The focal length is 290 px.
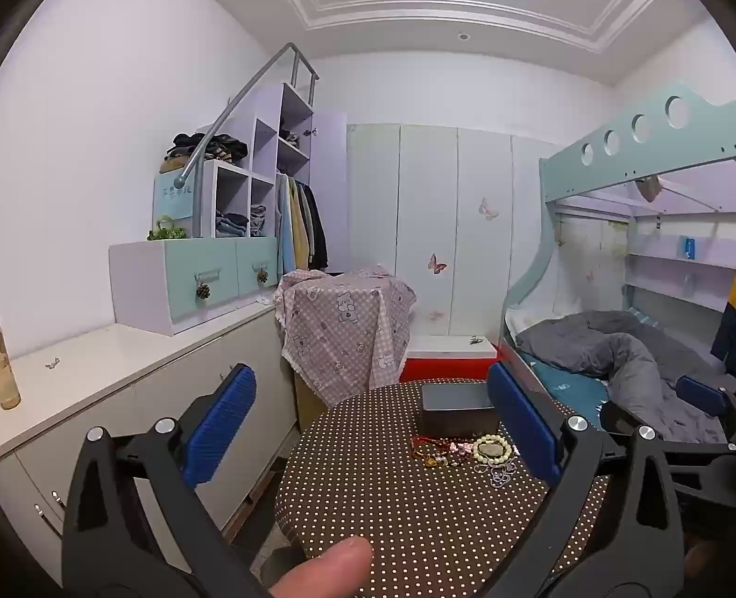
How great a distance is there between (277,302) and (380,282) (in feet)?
1.686

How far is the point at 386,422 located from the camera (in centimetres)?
51.2

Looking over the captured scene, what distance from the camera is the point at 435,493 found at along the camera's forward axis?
327 mm

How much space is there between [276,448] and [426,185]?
1.764 meters

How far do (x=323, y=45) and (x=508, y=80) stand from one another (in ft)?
4.932

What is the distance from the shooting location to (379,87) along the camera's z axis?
1.673 meters

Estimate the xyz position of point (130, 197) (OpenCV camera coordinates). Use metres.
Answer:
(-0.937, -0.382, 0.793)

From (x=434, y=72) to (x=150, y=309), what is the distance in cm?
224.1

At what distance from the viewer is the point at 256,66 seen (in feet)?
4.676

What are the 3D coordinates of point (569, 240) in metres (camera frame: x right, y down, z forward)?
(1.435, -0.400, 1.664)

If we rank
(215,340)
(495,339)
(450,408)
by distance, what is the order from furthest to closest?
1. (495,339)
2. (215,340)
3. (450,408)

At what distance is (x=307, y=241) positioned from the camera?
1.588 m

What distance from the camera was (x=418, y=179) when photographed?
176.6 cm

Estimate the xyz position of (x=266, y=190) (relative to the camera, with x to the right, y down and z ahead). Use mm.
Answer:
(-514, -542, 1325)

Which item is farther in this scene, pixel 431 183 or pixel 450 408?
pixel 431 183

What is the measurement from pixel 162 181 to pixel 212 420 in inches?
49.19

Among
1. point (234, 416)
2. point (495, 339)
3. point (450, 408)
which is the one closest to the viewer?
point (234, 416)

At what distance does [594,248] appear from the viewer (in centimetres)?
163.2

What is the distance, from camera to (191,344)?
0.696 meters

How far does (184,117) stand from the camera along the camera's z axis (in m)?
0.971

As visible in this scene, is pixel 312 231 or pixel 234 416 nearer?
pixel 234 416

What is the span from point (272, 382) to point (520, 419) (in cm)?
123.1

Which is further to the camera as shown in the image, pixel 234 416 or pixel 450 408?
pixel 450 408
